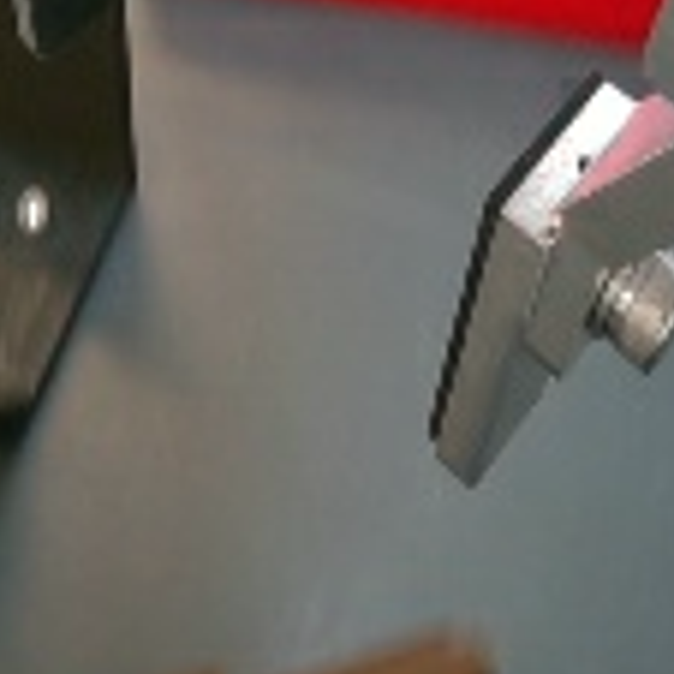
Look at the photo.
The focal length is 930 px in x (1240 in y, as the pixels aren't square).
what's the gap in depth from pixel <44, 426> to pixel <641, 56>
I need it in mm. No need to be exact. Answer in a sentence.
Along the optical axis, pixel <641, 56> is offset behind pixel <44, 426> by 100 millimeters.

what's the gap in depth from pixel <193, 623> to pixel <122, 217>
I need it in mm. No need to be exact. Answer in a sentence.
Along the optical axis, pixel <122, 217> is offset behind pixel <193, 623> by 60 millimeters.

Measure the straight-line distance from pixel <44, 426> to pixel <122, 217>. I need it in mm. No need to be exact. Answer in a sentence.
Between pixel <44, 426> and pixel <122, 217>, the distance is 65 millimeters.

